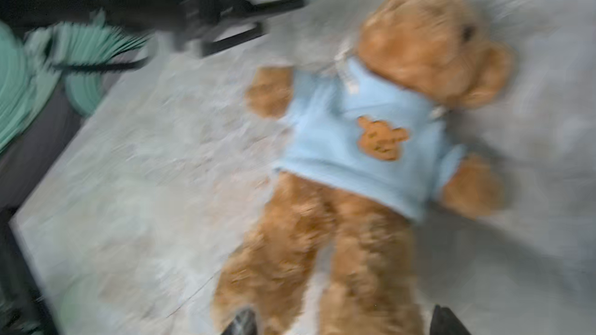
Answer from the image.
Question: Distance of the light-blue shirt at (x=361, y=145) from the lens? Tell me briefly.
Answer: Depth: 22.6 cm.

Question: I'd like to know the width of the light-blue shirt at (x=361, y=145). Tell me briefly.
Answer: Approximately 8.8 cm.

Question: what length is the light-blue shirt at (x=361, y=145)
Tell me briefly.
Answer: Approximately 14.0 cm.

